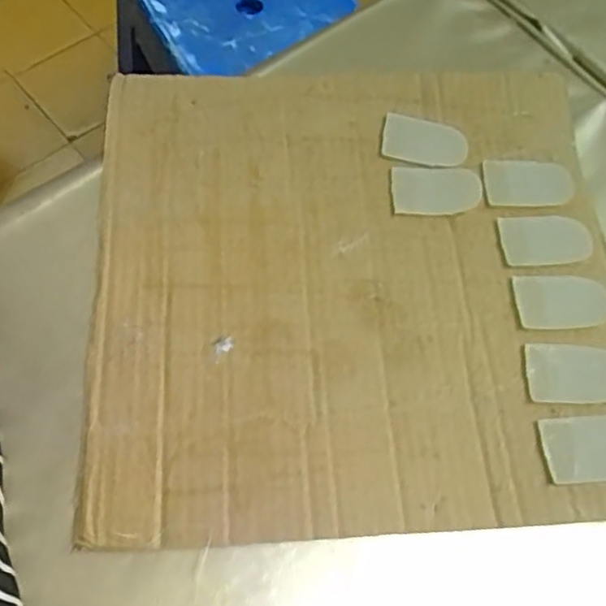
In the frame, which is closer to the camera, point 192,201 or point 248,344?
point 248,344

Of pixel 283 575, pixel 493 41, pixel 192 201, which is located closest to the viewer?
pixel 283 575

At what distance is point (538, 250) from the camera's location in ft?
1.156

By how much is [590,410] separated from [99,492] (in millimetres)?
239

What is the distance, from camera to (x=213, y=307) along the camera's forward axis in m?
0.332

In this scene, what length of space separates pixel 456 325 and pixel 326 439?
93 millimetres

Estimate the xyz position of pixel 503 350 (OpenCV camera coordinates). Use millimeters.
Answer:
(105, 25, 332)

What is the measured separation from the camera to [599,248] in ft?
1.167

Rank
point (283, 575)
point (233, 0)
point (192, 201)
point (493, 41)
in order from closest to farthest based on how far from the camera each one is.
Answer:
1. point (283, 575)
2. point (192, 201)
3. point (493, 41)
4. point (233, 0)

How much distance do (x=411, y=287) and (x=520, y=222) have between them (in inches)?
3.04

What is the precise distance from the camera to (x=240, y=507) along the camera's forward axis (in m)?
0.291

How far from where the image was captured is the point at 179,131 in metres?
0.372

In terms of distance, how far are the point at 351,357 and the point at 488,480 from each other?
88 mm

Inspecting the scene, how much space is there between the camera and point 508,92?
37.7cm

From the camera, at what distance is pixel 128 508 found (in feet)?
0.936

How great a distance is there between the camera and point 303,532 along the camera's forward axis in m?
0.289

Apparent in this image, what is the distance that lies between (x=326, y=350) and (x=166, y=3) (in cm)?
56.9

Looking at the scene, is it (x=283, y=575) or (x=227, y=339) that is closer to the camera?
(x=283, y=575)

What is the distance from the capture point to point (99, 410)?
0.306 m

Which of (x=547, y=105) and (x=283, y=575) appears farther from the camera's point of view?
(x=547, y=105)

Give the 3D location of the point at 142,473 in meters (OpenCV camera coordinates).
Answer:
(-0.074, 0.079, 0.294)

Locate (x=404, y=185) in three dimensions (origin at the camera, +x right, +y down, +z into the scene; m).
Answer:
(0.059, -0.068, 0.368)

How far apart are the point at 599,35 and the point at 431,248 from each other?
0.210 m
